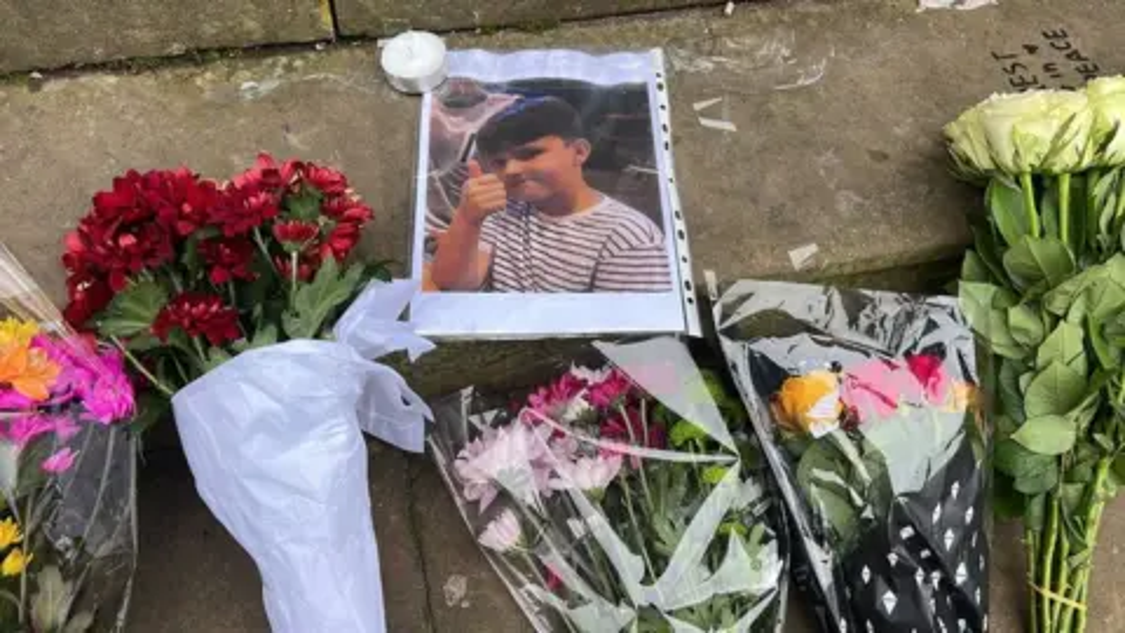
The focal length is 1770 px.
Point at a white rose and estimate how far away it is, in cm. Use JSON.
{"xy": [1039, 132], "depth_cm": 135.0}
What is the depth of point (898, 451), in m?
1.279
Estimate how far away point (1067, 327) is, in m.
1.336
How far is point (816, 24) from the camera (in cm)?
161.4
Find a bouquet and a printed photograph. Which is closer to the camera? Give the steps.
Bouquet: at (214, 266), depth ≈ 123.1 cm
Printed photograph: at (549, 200), depth ≈ 146.0 cm
Compare the depths: 123.1 < 146.0
Closer: bouquet
